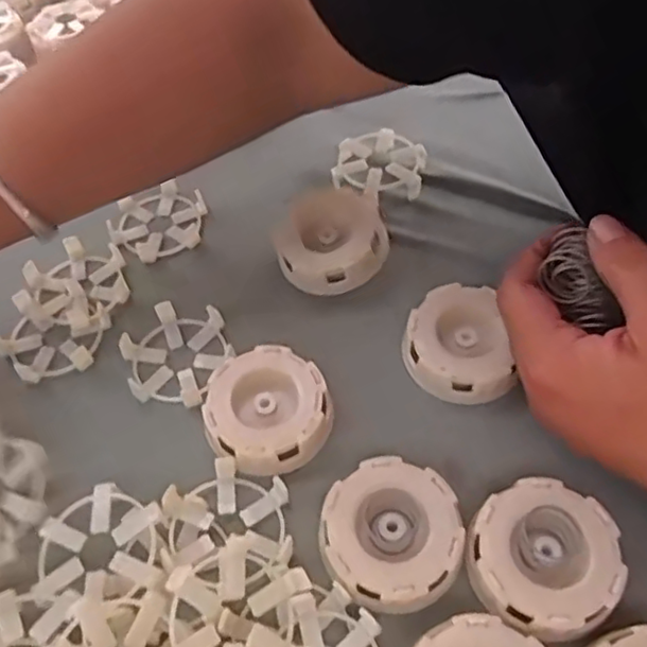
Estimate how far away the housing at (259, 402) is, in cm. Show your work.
Edges: (201, 410), (333, 410)
Actual span: about 6.6 cm
Span in the image = 333 - 201 = 132 px
Focal length: about 660 px
Depth = focal length * actual span / span in the image = 660 * 6.6 / 132 = 33.0 cm
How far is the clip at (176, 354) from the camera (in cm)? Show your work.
Edges: (120, 353), (234, 353)
Actual span: about 6.2 cm
Span in the image = 234 - 120 = 114 px
Depth = focal length * actual span / span in the image = 660 * 6.2 / 114 = 35.9 cm
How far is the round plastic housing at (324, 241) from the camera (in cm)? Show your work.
Edges: (273, 241), (389, 241)
Actual span: about 6.8 cm
Span in the image = 389 - 273 = 116 px
Depth = focal length * actual span / span in the image = 660 * 6.8 / 116 = 38.7 cm
